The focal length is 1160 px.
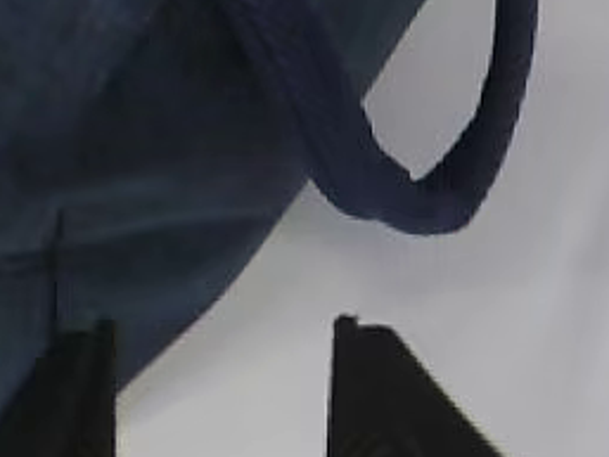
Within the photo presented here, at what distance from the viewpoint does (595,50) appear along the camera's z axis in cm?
41.3

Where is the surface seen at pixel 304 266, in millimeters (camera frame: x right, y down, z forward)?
(0, 12, 368)

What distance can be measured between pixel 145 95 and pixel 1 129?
0.027 meters

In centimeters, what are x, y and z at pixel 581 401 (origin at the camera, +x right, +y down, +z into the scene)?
(8.3, 5.2, 36.2)

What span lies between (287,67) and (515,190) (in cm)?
18.4

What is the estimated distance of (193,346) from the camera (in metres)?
0.353

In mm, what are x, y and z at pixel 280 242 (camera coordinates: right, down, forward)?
(-8, 4, 370)

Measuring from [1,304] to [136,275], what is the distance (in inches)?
1.28

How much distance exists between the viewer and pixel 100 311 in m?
0.284

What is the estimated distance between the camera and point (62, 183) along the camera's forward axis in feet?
0.726

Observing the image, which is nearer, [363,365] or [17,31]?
[363,365]

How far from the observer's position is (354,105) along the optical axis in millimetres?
232

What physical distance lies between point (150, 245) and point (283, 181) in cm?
3.6

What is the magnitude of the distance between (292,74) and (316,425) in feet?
0.510

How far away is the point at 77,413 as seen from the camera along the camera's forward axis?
9.7cm

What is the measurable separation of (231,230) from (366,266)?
0.084m

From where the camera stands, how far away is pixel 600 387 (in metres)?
0.365

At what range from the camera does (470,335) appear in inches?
14.40

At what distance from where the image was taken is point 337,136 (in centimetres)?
23.1
